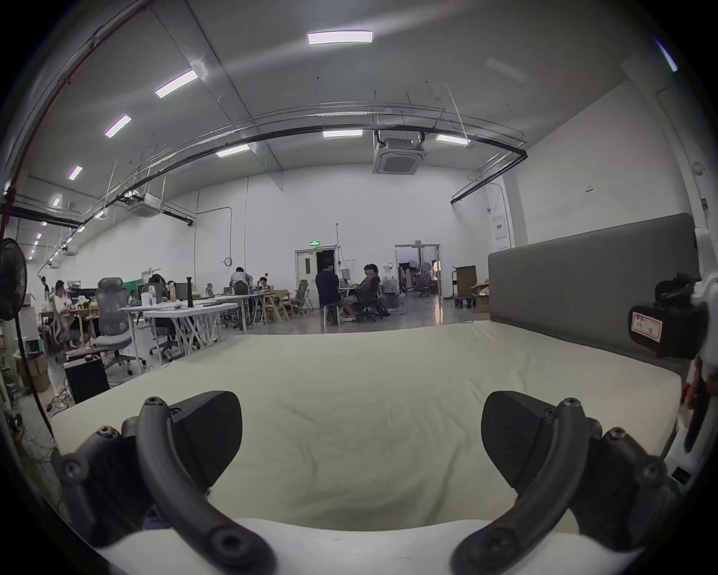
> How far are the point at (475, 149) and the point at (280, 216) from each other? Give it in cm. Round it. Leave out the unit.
727
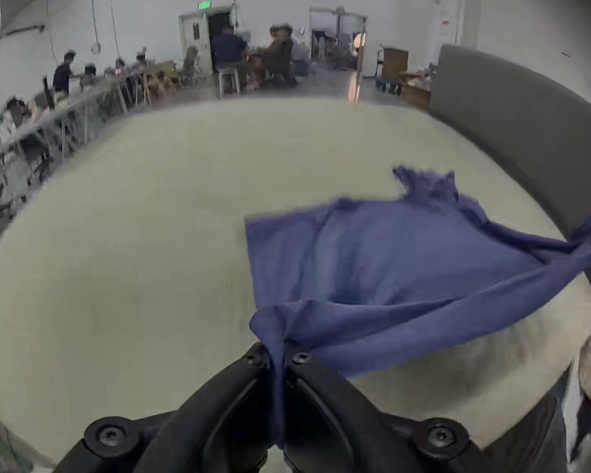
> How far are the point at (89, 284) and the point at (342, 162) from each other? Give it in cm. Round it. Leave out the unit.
63
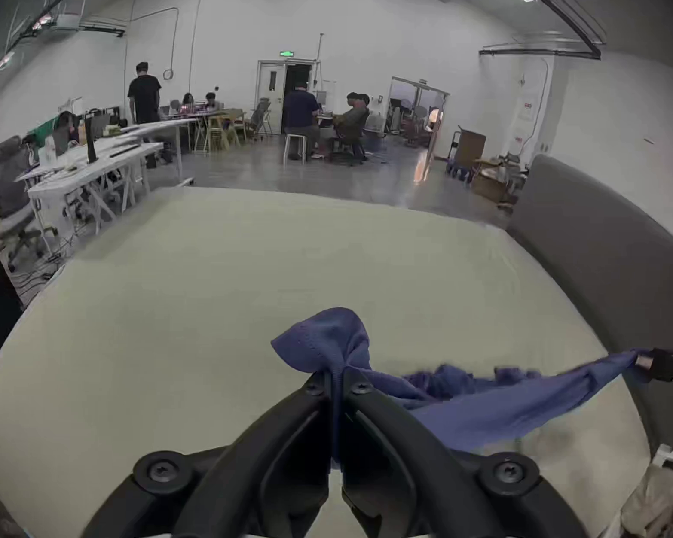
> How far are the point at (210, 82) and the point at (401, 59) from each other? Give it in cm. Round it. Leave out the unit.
501
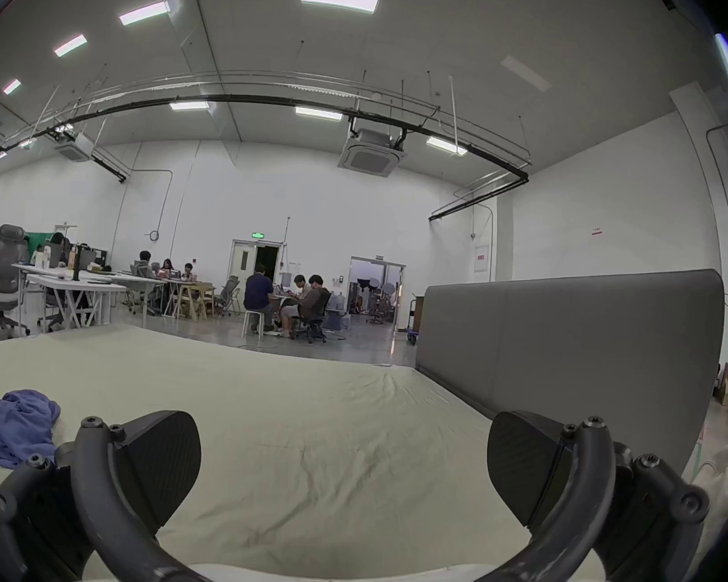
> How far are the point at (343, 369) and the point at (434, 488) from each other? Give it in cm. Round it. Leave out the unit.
90
